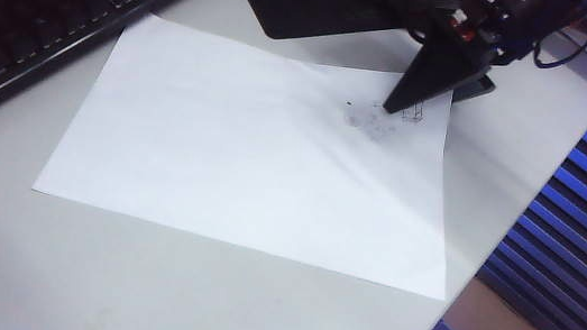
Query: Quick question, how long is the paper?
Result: ~29 cm
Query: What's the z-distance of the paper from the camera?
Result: ~40 cm
